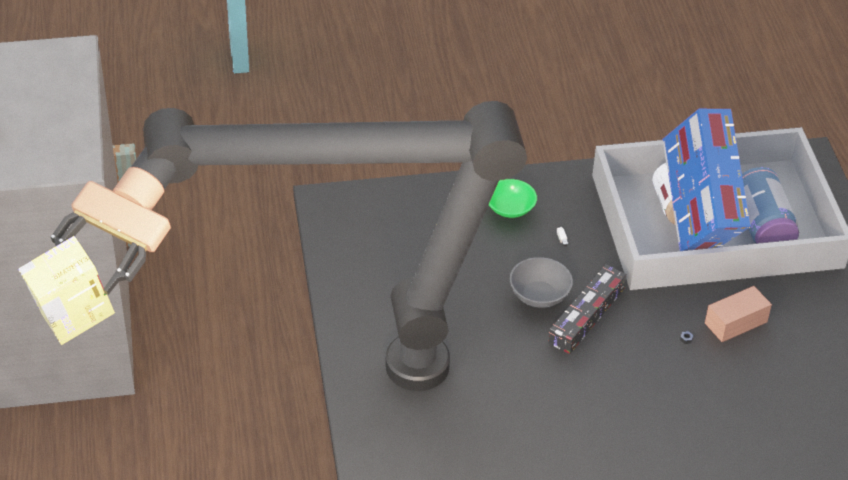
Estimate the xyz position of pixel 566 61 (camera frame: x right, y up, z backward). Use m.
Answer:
(0.406, 0.509, -5.038)

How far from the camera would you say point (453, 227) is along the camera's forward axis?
2.74 meters

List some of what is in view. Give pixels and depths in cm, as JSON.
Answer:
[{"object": "box", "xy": [67, 290], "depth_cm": 264.2}, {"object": "bowl", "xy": [540, 282], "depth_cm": 314.6}]

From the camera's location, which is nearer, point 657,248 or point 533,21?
point 657,248

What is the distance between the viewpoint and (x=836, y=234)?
3190 mm

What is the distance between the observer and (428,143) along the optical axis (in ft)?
8.72

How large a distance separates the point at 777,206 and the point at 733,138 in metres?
0.17

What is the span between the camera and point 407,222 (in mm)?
3251

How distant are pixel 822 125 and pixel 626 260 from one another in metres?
1.91

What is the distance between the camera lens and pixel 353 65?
16.415 ft

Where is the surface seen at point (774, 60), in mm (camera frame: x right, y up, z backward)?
(1004, 514, -5063)

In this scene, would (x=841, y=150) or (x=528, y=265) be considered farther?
(x=841, y=150)

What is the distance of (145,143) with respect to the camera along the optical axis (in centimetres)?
280.9

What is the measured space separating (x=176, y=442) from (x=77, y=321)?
1.35 m

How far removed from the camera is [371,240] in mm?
3216

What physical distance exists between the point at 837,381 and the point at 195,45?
8.464 ft

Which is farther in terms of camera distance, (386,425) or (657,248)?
(657,248)

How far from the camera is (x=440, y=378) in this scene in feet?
9.73
